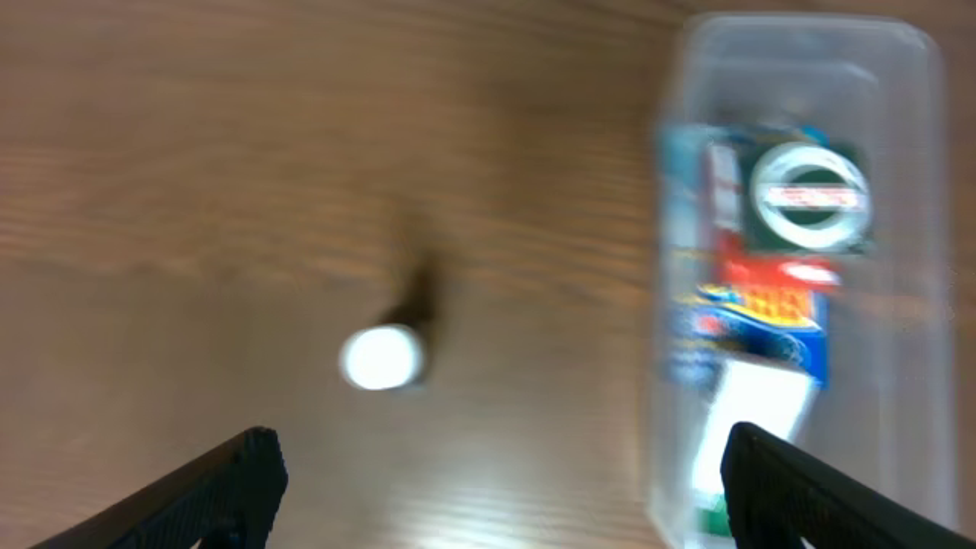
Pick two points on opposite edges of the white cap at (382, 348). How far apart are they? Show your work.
Physical size ≈ 3.1 cm
Edge pixels: (382, 325), (382, 389)
Size in pixels = 389 - 325 = 64 px
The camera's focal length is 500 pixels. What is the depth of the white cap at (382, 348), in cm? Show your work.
Distance from the camera = focal length * physical size / size in pixels = 500 * 3.1 / 64 = 24.2 cm
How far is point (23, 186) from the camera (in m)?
0.359
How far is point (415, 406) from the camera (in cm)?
34.5
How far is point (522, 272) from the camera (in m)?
0.353
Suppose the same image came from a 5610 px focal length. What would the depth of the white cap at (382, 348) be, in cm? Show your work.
Distance from the camera = focal length * physical size / size in pixels = 5610 * 3.1 / 64 = 271.7 cm
